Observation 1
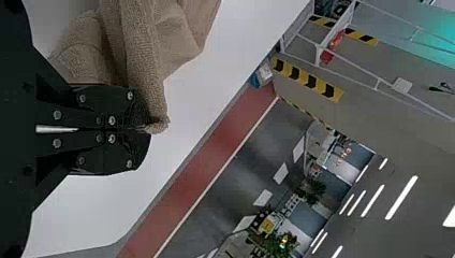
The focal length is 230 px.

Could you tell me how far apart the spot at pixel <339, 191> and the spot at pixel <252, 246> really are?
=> It's about 7.12 m.
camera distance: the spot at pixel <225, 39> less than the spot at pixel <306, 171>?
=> yes
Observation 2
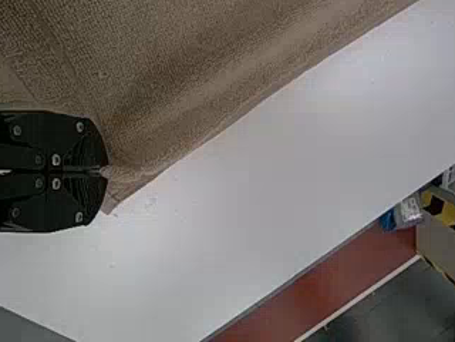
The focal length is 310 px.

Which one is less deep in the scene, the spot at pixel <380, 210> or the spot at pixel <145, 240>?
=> The closer one is the spot at pixel <145, 240>.
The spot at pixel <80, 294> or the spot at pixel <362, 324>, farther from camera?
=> The spot at pixel <362, 324>.
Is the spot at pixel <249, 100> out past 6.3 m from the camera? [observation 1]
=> no
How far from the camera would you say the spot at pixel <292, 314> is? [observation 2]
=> Its depth is about 2.37 m.
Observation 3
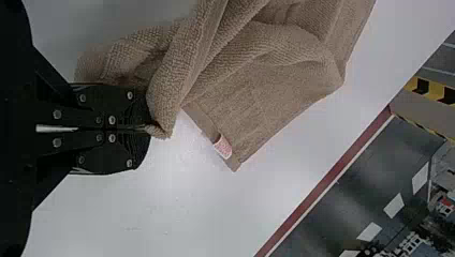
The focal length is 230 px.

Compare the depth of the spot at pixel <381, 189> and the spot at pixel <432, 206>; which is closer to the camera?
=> That would be the spot at pixel <381, 189>.
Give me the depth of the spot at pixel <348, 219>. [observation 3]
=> Looks like 4.19 m.
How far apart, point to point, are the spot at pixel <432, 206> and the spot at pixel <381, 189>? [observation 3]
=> About 8.75 m.
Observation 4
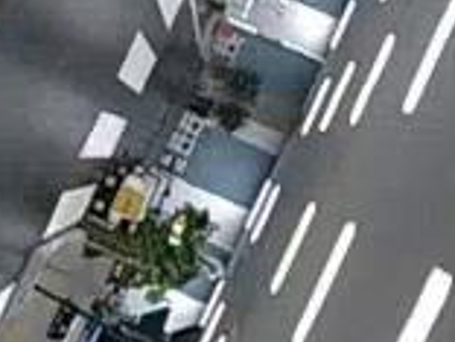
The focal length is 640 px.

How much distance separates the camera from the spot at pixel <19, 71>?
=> Roughly 3.61 m.
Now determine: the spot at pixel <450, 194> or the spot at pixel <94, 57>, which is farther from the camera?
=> The spot at pixel <94, 57> is more distant.
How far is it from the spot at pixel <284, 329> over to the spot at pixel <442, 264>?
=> 3.35 m
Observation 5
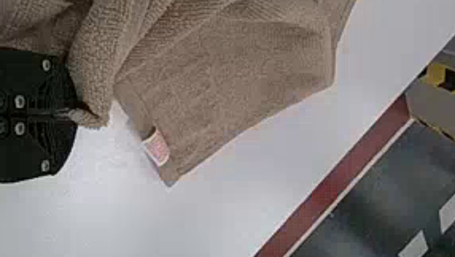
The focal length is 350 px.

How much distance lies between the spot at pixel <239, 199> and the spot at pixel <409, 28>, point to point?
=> About 0.28 m, straight-line.
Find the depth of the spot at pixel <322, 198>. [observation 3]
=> Estimated at 2.92 m.
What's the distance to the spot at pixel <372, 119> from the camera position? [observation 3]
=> About 0.46 m.
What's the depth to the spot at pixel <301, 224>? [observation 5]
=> Around 2.79 m.
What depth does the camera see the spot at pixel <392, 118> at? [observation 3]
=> Maybe 2.74 m.
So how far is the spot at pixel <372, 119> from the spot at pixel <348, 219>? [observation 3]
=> They're about 4.49 m apart.
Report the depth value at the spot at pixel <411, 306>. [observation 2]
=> About 3.45 m from the camera.
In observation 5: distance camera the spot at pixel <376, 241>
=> That's 4.58 m.
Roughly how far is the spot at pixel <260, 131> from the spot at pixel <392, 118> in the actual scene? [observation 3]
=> Roughly 3.06 m.
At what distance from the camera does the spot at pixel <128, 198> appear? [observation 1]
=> Around 0.49 m.
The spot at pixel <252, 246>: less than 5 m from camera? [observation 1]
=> no
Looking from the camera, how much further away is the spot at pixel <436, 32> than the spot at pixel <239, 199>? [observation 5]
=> The spot at pixel <436, 32> is 0.06 m farther back.
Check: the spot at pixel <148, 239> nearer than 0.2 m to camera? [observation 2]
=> no
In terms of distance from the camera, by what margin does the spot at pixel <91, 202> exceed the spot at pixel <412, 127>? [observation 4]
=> Estimated 2.71 m.
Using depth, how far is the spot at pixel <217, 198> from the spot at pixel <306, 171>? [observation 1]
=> That's roughly 10.69 m.
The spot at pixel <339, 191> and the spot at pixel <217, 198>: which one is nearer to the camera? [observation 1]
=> The spot at pixel <217, 198> is closest.
